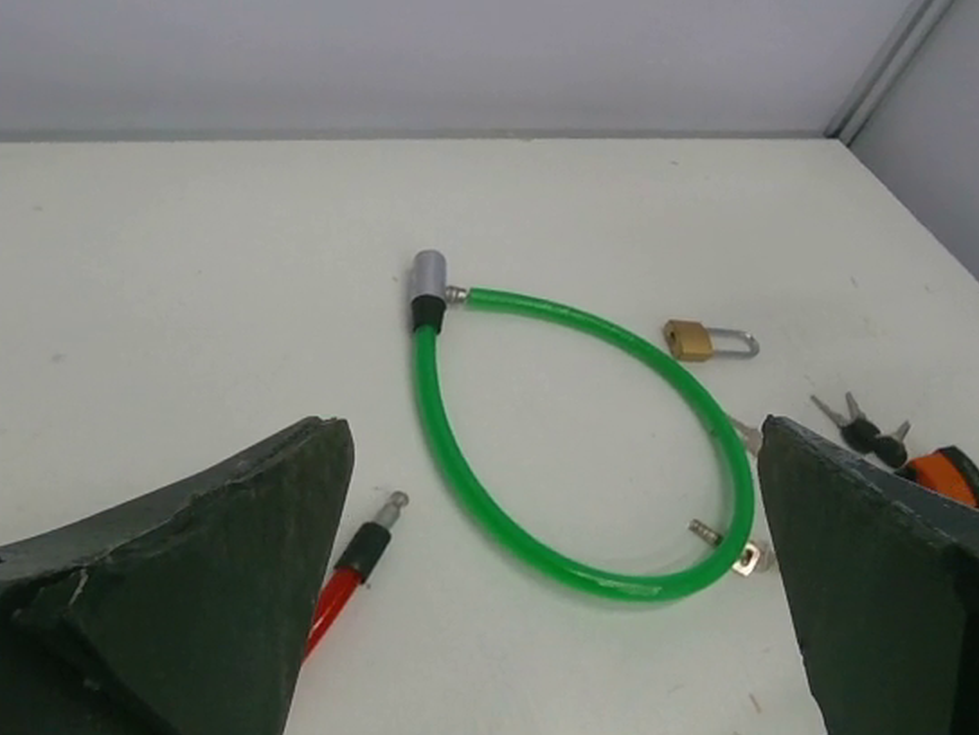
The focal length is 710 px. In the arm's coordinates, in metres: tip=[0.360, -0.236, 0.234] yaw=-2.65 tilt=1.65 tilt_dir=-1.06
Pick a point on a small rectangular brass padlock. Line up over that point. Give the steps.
Small rectangular brass padlock: at (686, 337)
Where the gripper would land: (394, 726)
Offset right in the picture ≈ 0.154 m
Offset up in the picture ≈ 0.253 m
Picture right, in the arm's axes = (cos(yaw), sin(yaw)) = (cos(-2.65), sin(-2.65)) = (-0.882, -0.472)
Picture up, in the arm's axes = (-sin(yaw), cos(yaw)) = (0.472, -0.882)
Move = offset right * picture right + offset up * picture up = 0.154 * (-0.882, -0.472) + 0.253 * (0.472, -0.882) = (-0.016, -0.296) m
Goal = tip + move = (0.360, -0.236) + (-0.016, -0.296) = (0.344, -0.532) m
Distance to move = sqrt((-0.016)^2 + (-0.296)^2) = 0.296 m
Lined up to begin with (within 0.02 m)? 0.296 >= 0.02, so no
